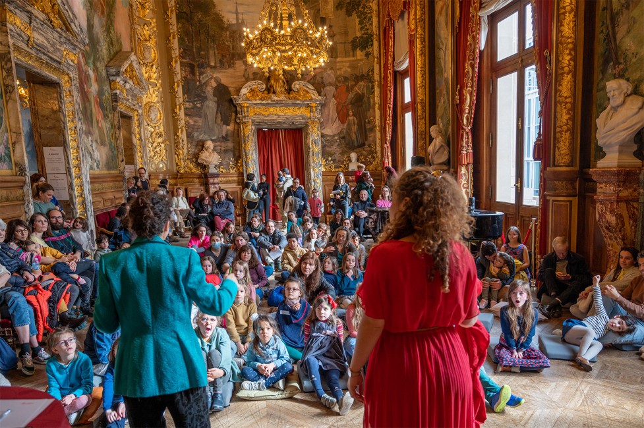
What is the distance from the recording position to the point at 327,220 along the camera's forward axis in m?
12.7

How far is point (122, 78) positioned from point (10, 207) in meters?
5.21

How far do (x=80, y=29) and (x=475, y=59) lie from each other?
7227 millimetres

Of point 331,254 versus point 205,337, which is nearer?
point 205,337

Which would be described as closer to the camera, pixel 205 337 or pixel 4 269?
pixel 205 337

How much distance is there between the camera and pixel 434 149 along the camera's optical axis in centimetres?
864

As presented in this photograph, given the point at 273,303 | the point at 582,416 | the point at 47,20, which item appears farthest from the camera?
the point at 47,20

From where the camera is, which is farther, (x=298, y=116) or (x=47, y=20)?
(x=298, y=116)

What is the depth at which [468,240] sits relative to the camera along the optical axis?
4.75 m

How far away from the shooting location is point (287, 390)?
10.8 feet

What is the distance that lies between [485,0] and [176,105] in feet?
29.9

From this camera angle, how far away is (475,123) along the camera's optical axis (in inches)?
320

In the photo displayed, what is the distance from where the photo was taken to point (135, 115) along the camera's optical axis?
10.5 m

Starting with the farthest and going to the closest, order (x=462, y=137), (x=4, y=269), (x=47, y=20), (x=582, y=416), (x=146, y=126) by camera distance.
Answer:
(x=146, y=126), (x=462, y=137), (x=47, y=20), (x=4, y=269), (x=582, y=416)

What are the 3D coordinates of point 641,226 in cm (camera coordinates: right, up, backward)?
(350, -14, -428)

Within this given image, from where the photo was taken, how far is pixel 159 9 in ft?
38.7

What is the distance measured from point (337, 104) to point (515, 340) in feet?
36.0

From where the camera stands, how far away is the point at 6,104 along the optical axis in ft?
16.5

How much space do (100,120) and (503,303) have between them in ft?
27.0

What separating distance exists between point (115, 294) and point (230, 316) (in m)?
2.32

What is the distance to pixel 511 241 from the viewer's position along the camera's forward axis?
212 inches

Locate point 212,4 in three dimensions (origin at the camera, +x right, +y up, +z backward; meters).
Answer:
(-3.42, 6.55, -12.24)

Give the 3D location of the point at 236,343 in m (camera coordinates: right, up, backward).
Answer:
(-0.81, -1.23, -3.73)
